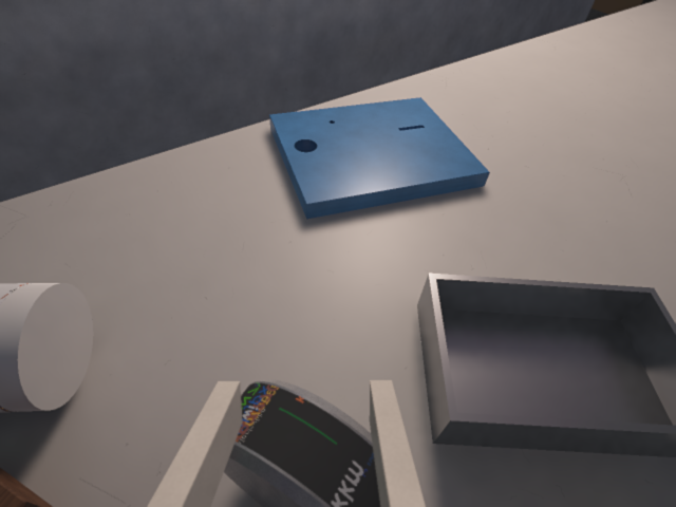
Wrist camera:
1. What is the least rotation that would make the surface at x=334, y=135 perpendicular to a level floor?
90°
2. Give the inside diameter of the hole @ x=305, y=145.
2.2cm
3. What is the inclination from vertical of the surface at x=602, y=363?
90°
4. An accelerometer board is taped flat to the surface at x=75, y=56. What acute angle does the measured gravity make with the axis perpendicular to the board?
90°
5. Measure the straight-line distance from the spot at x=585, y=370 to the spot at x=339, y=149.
26.9cm
